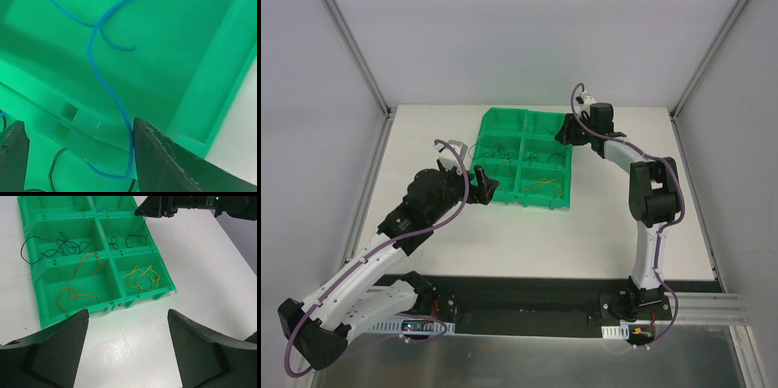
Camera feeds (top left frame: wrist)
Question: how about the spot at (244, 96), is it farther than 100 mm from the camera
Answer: yes

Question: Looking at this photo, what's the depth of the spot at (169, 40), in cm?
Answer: 22.3 cm

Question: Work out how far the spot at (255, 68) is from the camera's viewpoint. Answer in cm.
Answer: 21.3 cm

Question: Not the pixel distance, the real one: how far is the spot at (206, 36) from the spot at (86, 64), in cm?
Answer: 7.8 cm

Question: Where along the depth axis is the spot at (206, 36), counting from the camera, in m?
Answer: 0.217 m

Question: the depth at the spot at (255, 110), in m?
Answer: 0.211 m

